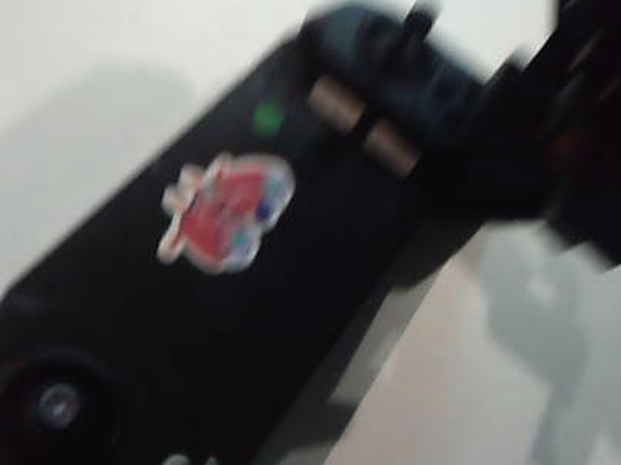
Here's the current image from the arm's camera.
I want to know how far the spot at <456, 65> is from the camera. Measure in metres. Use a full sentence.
The camera is separated from the spot at <456, 65> by 0.264 metres.
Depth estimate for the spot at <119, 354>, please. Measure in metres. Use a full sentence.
The spot at <119, 354> is at a depth of 0.190 metres.
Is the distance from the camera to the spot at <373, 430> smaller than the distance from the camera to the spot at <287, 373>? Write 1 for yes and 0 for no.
0
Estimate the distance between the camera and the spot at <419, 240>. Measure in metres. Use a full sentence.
The spot at <419, 240> lies at roughly 0.270 metres from the camera.
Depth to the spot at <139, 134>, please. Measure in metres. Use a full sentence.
In camera coordinates, the spot at <139, 134> has a depth of 0.252 metres.
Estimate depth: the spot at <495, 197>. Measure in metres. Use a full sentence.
In camera coordinates, the spot at <495, 197> has a depth of 0.249 metres.
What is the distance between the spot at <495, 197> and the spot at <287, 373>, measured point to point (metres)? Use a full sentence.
In the real scene, the spot at <495, 197> and the spot at <287, 373> are separated by 0.098 metres, point to point.
